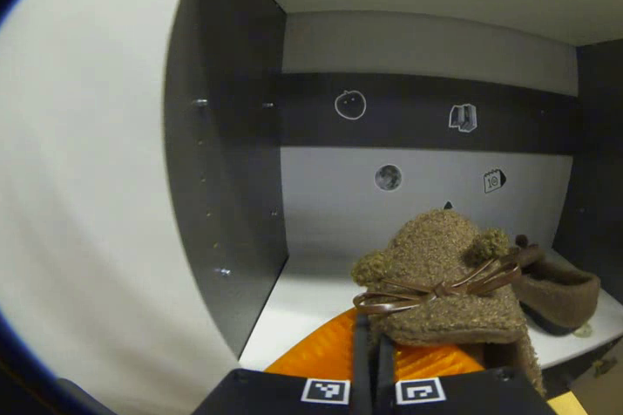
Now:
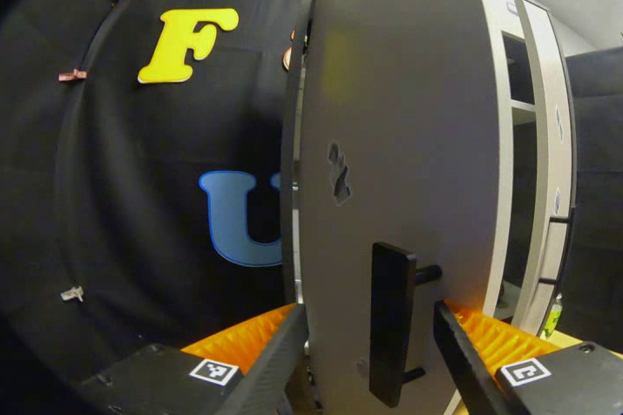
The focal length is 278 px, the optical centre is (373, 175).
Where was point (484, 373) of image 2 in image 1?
on the gripper
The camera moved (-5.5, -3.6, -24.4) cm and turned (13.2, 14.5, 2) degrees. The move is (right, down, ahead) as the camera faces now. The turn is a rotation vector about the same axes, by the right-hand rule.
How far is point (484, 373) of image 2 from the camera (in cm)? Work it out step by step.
Same point in image 1: it moves with the camera, so can't triangulate
Estimated depth ≈ 6.9 cm
